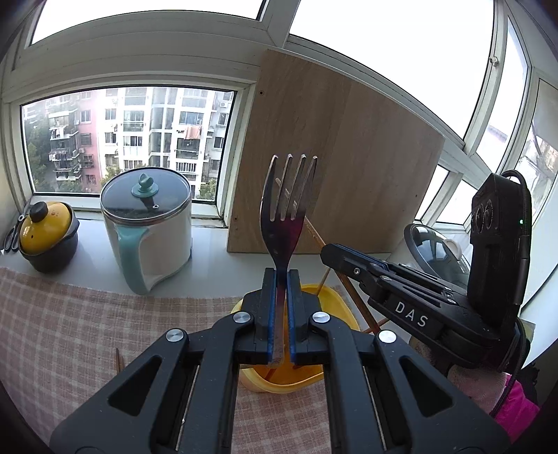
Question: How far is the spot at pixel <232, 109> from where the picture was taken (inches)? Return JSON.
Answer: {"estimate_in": 15.6}

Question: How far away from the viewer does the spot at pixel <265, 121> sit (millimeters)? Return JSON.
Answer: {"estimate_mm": 341}

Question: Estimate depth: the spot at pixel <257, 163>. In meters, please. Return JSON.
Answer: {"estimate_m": 0.377}

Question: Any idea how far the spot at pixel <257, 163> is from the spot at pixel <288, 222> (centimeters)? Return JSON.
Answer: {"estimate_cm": 27.0}

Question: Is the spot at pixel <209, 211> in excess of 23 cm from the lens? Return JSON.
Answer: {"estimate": true}

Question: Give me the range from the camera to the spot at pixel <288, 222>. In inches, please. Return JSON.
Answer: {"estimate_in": 5.2}

